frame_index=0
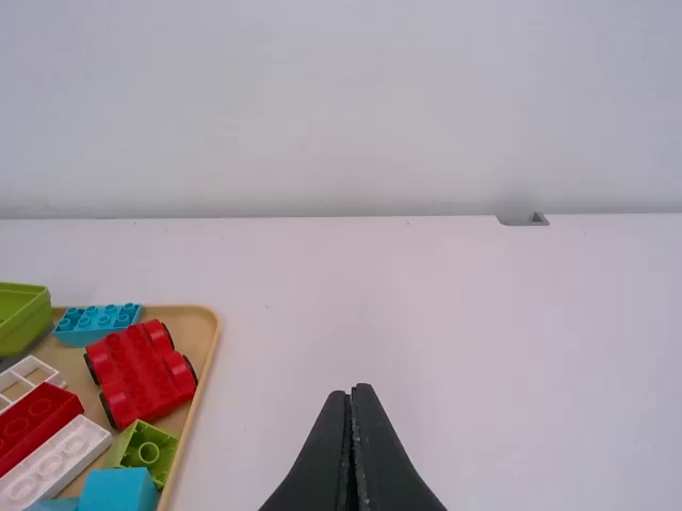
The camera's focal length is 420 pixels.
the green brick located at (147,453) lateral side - Left.
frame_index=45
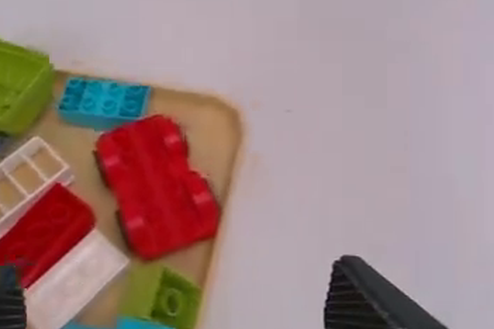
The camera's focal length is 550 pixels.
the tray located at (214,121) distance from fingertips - 308 mm.
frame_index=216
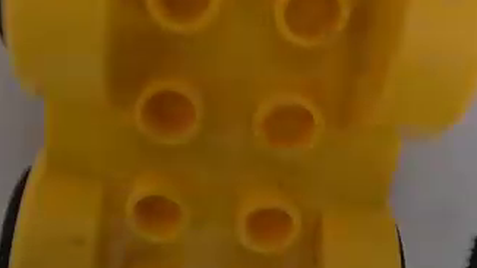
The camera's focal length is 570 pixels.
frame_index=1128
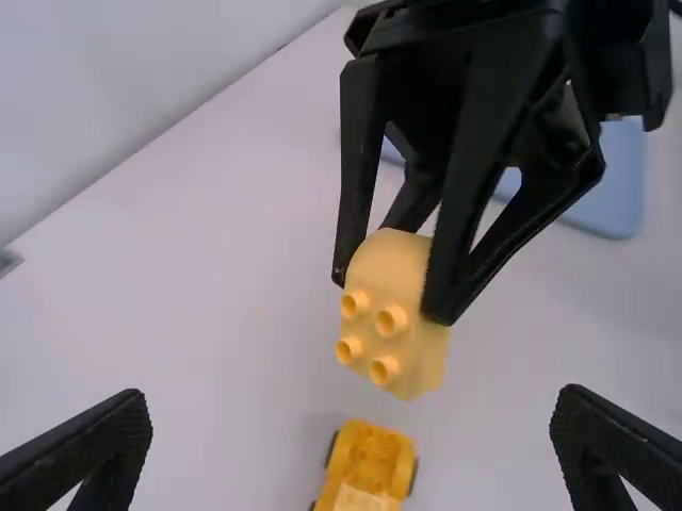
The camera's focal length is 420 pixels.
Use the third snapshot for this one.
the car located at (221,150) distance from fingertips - 28 mm.
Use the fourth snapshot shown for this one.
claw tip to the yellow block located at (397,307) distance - 32 mm.
